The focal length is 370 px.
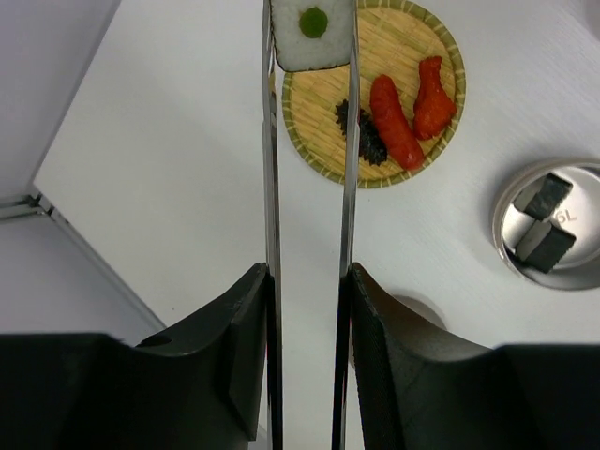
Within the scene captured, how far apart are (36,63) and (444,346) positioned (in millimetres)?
547

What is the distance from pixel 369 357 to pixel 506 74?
1.118ft

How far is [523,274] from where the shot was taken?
1.044 feet

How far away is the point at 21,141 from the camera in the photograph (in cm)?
50.0

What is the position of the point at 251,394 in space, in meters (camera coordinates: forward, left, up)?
(0.102, 0.015, -0.047)

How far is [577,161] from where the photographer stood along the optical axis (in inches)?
11.66

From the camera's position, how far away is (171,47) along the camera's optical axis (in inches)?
17.11

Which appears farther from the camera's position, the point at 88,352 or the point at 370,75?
the point at 370,75

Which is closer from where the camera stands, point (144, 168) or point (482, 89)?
point (482, 89)

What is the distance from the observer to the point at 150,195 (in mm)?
493

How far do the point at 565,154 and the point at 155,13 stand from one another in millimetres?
469

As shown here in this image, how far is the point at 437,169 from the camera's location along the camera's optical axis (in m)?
0.370

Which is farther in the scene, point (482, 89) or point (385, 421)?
point (482, 89)

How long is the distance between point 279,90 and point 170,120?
15.2 centimetres

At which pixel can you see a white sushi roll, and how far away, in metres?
(312,36), 0.112 metres

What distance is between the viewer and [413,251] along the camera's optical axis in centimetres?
39.7

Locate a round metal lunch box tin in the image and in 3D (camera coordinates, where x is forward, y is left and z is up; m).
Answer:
[503,202], at (0.319, -0.174, 0.021)

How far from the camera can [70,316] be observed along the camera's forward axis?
1.730 feet

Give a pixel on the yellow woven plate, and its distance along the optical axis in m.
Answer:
(323, 155), 0.389 m

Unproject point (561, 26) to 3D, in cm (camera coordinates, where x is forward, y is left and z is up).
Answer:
(31.3, -22.1, 17.2)
